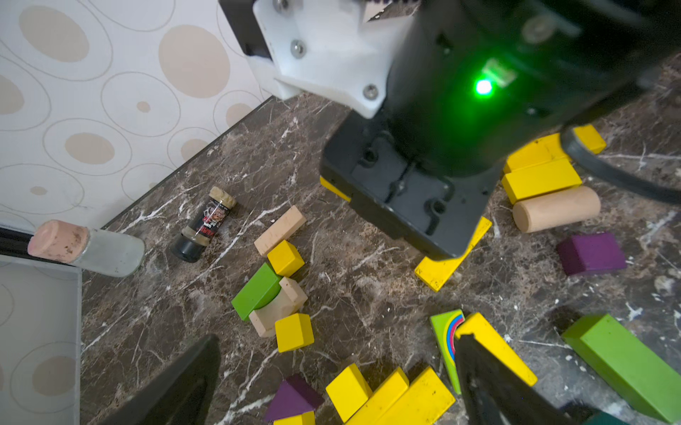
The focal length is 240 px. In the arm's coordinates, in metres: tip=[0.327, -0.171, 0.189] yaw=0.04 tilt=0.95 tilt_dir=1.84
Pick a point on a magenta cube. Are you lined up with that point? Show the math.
Magenta cube: pixel (592, 254)
Going straight down, the gripper lands at: (390, 337)
Error right in the image ≈ 0.180 m
Error up in the image ≈ 0.060 m
Image right, in the arm's axes = (cos(yaw), sin(yaw)) = (cos(0.04), sin(0.04)) = (0.999, 0.040)
Image up, in the arm's axes = (-sin(yaw), cos(yaw)) = (-0.040, 0.999)
Move = error right * image right + error up * image up = 0.180 * (0.999, 0.040) + 0.060 * (-0.040, 0.999) = (0.177, 0.067) m
Goal = tip + move = (0.327, -0.171) + (0.177, 0.067) = (0.504, -0.104) m
Distance to move = sqrt(0.177^2 + 0.067^2) = 0.189 m
Lined up (within 0.02 m)? 0.189 >= 0.02, so no
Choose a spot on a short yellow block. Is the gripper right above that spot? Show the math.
Short yellow block: pixel (476, 325)
Going straight down, the gripper lands at: (390, 337)
Error right in the image ≈ 0.079 m
Error up in the image ≈ 0.010 m
Image right, in the arm's axes = (cos(yaw), sin(yaw)) = (cos(0.04), sin(0.04)) = (0.999, 0.040)
Image up, in the arm's axes = (-sin(yaw), cos(yaw)) = (-0.040, 0.999)
Move = error right * image right + error up * image up = 0.079 * (0.999, 0.040) + 0.010 * (-0.040, 0.999) = (0.079, 0.013) m
Goal = tip + move = (0.327, -0.171) + (0.079, 0.013) = (0.406, -0.158) m
Distance to move = sqrt(0.079^2 + 0.013^2) = 0.080 m
Lined up (within 0.02 m)? 0.080 >= 0.02, so no
